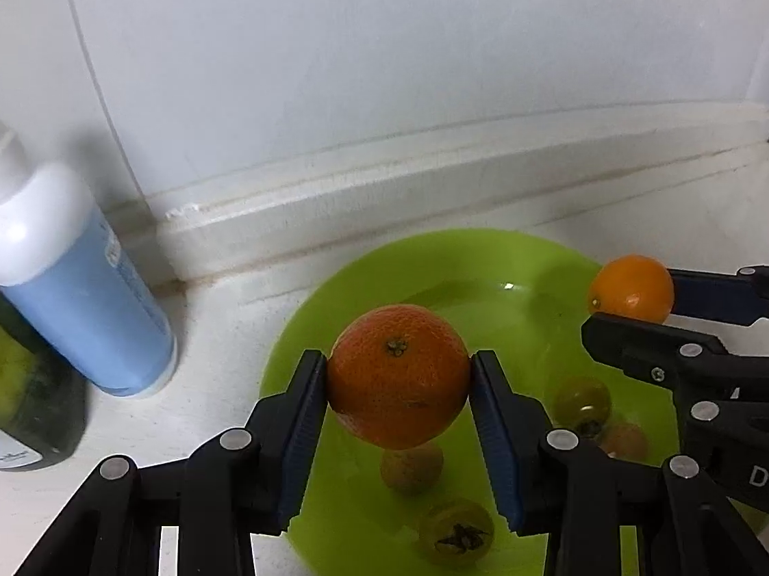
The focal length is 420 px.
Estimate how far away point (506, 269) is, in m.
0.239
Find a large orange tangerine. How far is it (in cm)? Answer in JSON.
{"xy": [400, 375], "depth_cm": 9.7}
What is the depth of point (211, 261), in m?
0.247
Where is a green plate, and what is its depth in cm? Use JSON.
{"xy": [335, 563], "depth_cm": 13.2}
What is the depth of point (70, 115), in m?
0.159
